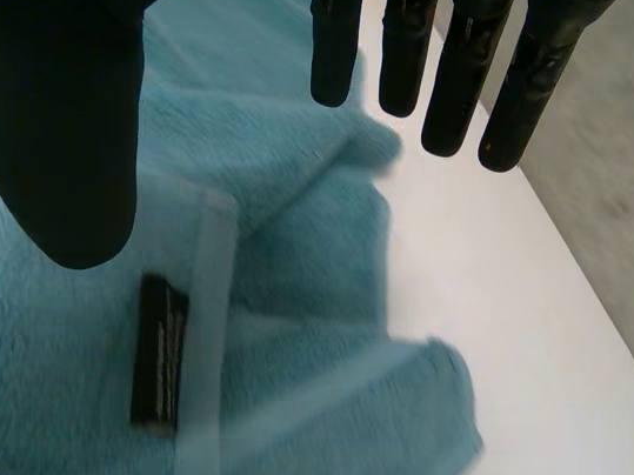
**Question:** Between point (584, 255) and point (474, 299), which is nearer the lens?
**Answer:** point (474, 299)

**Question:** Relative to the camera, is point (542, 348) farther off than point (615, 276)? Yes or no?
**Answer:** no

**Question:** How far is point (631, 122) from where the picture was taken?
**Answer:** 20.6 inches

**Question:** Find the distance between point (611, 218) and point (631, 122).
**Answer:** 4.4 inches

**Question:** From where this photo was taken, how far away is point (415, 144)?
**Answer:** 19.1 inches

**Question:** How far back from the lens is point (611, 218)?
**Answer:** 21.5 inches

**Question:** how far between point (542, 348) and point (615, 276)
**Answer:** 7.6 inches

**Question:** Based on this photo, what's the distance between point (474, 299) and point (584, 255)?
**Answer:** 9.9 inches

